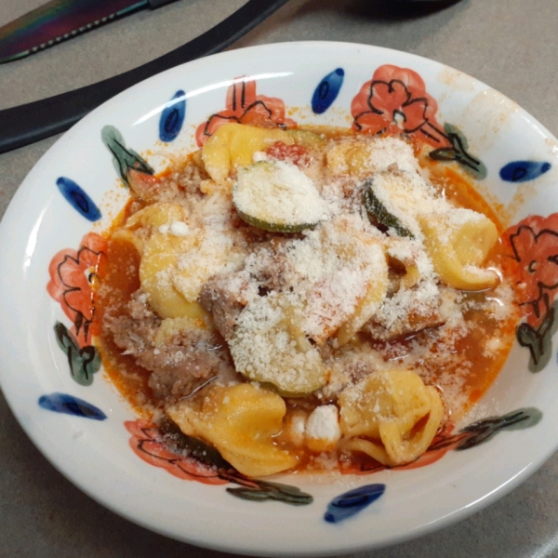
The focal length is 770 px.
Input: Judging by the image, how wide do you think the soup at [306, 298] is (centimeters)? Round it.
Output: 15 centimeters
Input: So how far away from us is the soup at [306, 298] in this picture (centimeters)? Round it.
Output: 26 centimeters
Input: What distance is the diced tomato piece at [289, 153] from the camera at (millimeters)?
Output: 305 millimeters
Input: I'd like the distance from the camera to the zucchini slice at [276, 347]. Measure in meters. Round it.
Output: 0.25 meters
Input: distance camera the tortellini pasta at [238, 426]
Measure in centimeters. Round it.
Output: 25 centimeters
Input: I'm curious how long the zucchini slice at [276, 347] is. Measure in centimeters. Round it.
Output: 4 centimeters
